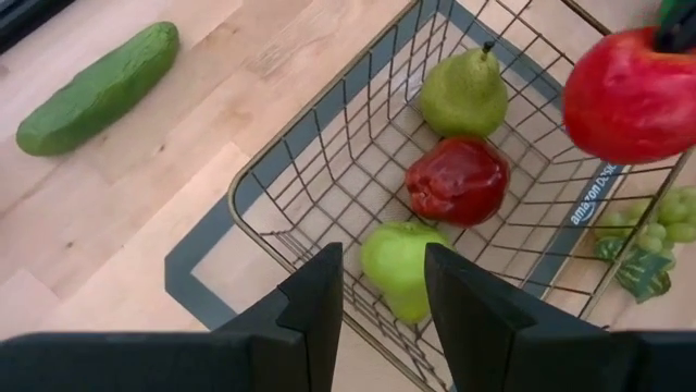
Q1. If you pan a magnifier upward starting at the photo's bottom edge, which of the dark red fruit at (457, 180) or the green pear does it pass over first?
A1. The dark red fruit.

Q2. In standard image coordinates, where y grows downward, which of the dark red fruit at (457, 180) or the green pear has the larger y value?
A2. The dark red fruit.

